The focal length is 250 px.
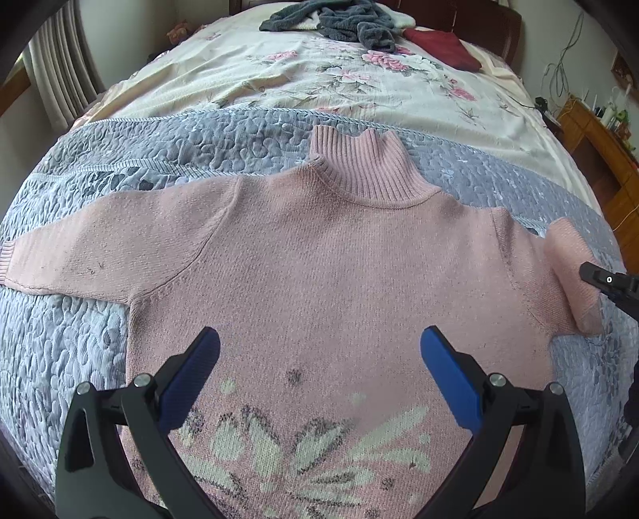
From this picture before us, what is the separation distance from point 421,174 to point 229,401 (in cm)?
36.0

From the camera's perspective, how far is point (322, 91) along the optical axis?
0.417 m

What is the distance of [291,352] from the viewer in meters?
0.188

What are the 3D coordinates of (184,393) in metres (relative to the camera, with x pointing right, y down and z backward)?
(-0.052, 0.050, -0.073)

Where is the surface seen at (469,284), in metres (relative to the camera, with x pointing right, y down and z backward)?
(0.158, 0.024, -0.227)

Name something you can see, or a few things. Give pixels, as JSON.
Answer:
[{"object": "dark red cloth", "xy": [443, 46]}, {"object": "grey quilt", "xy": [72, 351]}, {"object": "grey garment", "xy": [340, 20]}]

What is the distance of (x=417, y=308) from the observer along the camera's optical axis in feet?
0.705

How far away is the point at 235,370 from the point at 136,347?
0.321 ft

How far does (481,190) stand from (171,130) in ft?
1.620

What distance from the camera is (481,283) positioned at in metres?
0.227

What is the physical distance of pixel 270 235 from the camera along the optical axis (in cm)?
24.6

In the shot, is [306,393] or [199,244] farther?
[199,244]

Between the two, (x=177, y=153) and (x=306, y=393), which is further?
(x=177, y=153)

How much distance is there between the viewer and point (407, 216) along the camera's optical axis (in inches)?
10.80

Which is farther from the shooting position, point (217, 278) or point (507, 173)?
point (507, 173)

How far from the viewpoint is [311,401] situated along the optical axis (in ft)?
0.554

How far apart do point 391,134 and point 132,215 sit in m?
0.381

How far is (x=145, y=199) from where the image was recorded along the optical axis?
9.50 inches
